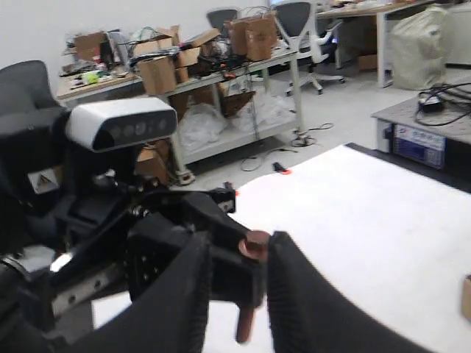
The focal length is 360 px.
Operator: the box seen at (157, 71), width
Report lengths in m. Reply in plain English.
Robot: To fit around the box seen at (157, 71), the fingers should spread 0.19 m.
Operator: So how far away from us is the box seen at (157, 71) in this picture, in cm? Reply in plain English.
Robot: From where the picture was taken, the box seen at (157, 71) is about 213 cm away.
